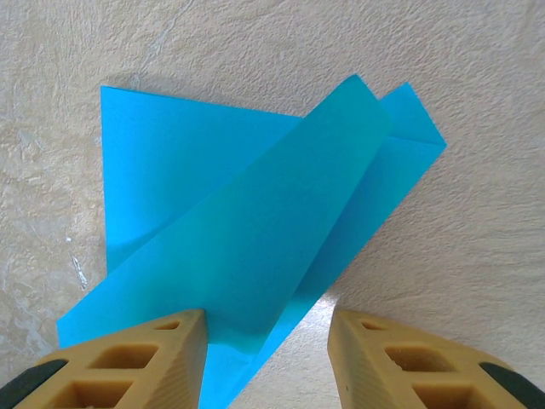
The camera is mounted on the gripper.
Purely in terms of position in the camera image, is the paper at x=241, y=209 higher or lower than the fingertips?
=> higher
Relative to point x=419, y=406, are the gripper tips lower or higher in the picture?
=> higher
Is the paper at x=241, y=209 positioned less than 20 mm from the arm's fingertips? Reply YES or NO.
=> NO
